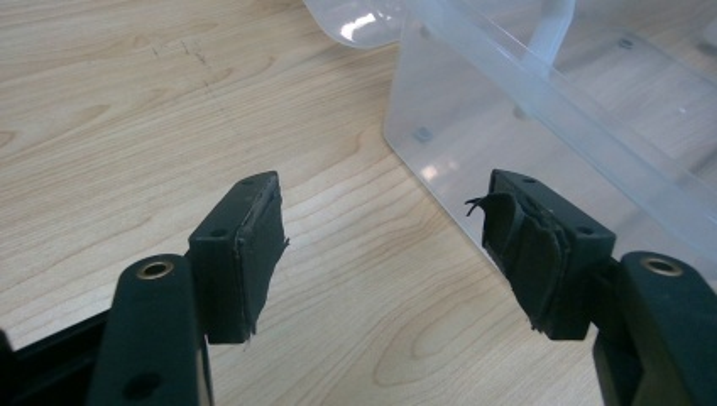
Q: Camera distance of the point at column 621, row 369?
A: About 6.5 cm.
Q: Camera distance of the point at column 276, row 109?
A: About 24.8 cm.
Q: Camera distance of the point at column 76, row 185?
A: About 20.0 cm.
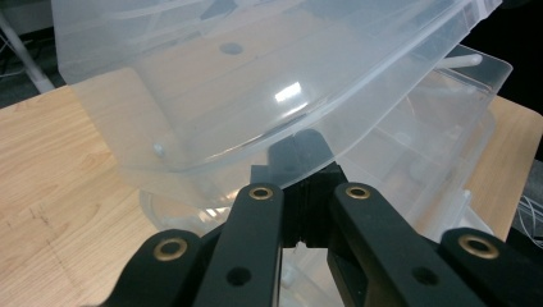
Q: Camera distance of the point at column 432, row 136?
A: About 39.5 cm.
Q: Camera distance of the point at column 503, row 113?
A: About 46.9 cm.
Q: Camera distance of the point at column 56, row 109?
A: About 40.1 cm.
